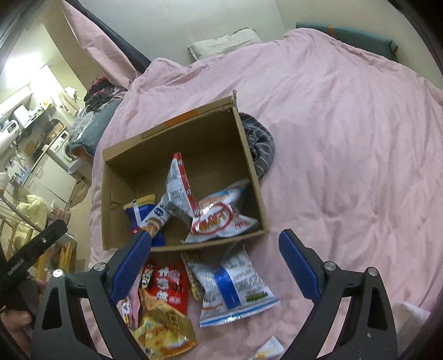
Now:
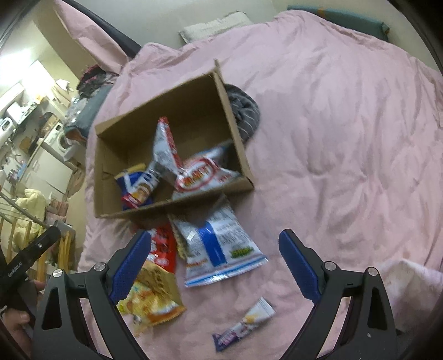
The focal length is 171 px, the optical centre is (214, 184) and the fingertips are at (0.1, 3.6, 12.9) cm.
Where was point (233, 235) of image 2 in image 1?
[249, 282]
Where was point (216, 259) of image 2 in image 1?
[232, 303]
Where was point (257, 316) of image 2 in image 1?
[267, 352]
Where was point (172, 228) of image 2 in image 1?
[185, 267]
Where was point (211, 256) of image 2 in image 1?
[227, 301]
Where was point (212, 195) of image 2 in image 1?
[229, 242]
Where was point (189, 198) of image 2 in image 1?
[205, 244]
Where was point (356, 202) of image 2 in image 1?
[366, 245]
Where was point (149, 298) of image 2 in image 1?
[162, 333]
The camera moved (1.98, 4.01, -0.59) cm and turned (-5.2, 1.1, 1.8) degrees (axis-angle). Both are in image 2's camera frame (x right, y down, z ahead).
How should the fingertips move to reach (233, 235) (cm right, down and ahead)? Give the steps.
Same point in image 1: (249, 282)
Lens distortion: too large to triangulate
Depth by eye ≈ 19.6 cm
Right of the camera ≈ 2.2 cm
Down from the camera ≈ 6.1 cm
Offset = (right, down, depth) - fingertips = (2.2, 6.1, 19.6) - (0.1, 3.6, 12.9) = (2.1, 2.5, 6.7) cm
Would the fingertips close on that exact spot? no
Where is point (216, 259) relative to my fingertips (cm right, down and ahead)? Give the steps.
Same point in image 1: (232, 303)
Lens distortion: too large to triangulate
Depth by eye ≈ 19.4 cm
Right of the camera ≈ 0.3 cm
Down from the camera ≈ 9.2 cm
Offset = (right, down, depth) - fingertips = (0.3, 9.2, 19.4) - (0.1, 3.6, 12.9) = (0.2, 5.6, 6.5) cm
Would the fingertips close on that exact spot? no
